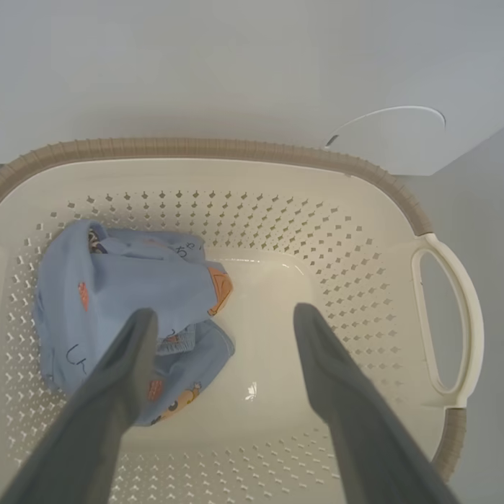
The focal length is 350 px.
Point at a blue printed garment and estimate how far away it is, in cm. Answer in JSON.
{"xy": [120, 288], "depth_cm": 22.5}
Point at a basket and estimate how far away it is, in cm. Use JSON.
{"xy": [207, 147], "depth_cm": 23.5}
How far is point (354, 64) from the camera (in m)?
0.24
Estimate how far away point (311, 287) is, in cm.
37.7
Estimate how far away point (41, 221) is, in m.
0.24
